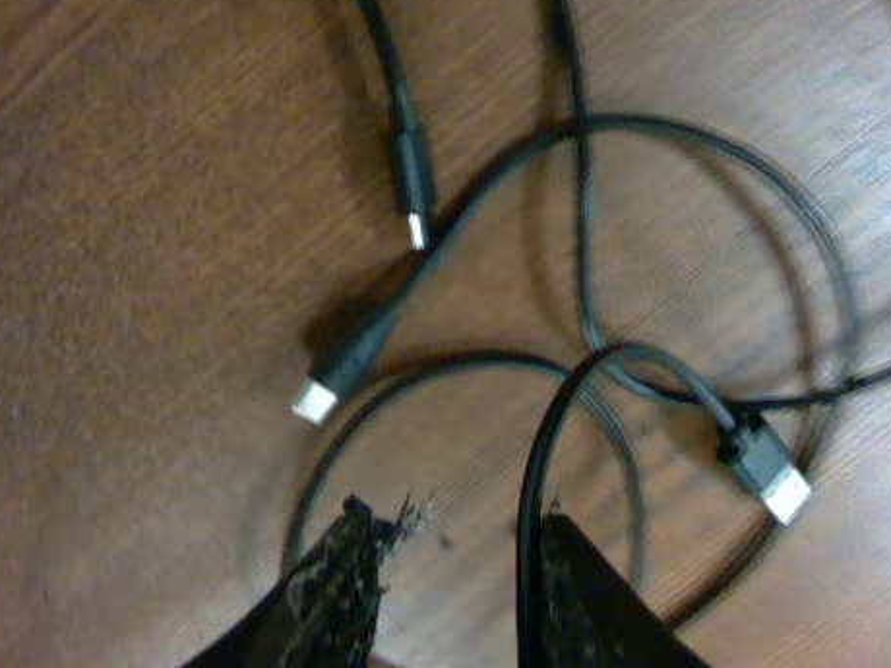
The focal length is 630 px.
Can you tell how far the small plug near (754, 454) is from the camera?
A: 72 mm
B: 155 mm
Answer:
B
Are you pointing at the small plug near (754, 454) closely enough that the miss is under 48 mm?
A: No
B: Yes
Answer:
A
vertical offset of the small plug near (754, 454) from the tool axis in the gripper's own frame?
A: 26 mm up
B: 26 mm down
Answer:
B
